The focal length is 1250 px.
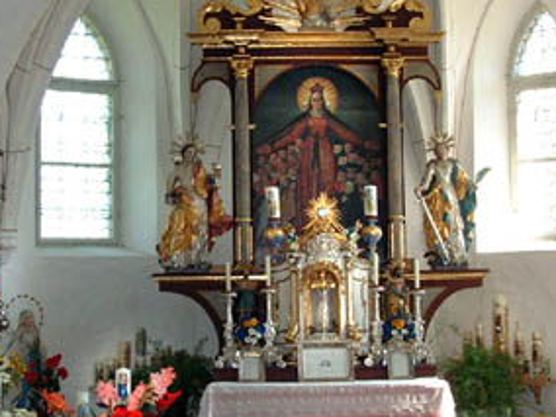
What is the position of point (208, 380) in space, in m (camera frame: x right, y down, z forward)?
(-0.80, 1.97, 14.41)

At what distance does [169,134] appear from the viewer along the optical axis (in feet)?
53.1

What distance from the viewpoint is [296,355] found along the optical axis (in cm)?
1233

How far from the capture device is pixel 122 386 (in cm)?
818

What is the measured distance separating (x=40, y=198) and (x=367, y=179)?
420cm

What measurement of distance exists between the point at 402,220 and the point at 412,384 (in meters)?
3.12

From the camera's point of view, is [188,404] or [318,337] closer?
[318,337]

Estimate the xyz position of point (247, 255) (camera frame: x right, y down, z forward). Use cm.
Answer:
(-34, 53, 1405)

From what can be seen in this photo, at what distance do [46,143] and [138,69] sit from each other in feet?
5.06

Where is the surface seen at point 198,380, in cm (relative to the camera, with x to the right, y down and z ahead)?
(-91, 197, 1442)

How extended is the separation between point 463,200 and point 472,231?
0.39 meters

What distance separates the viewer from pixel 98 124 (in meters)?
16.4

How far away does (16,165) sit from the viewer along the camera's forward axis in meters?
14.4

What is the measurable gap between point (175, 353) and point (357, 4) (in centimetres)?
461

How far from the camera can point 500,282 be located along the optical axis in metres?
15.5

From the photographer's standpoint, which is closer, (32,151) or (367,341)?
(367,341)

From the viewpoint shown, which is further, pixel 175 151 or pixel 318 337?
pixel 175 151

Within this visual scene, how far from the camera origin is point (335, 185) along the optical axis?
48.0 ft

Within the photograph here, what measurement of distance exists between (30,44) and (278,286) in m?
3.93

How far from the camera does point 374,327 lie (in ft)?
41.0

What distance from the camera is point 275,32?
47.1 ft
